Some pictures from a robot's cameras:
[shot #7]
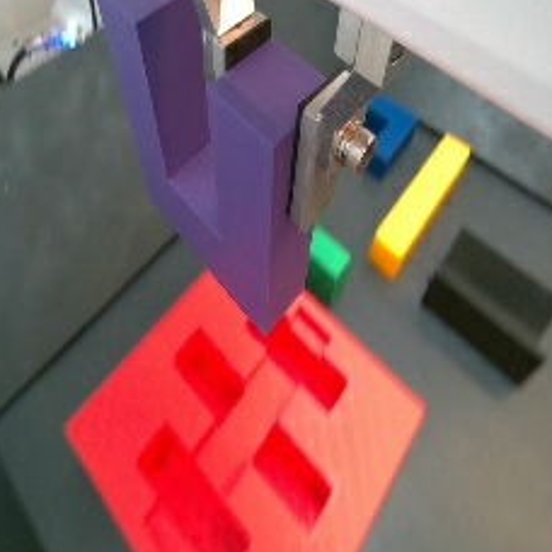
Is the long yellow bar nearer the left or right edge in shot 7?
right

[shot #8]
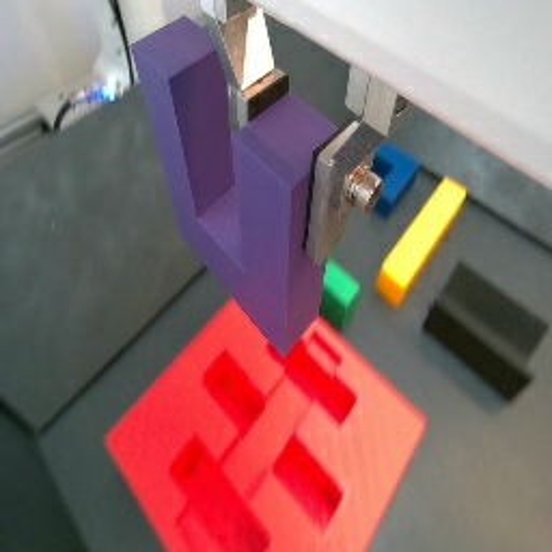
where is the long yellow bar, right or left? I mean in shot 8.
right

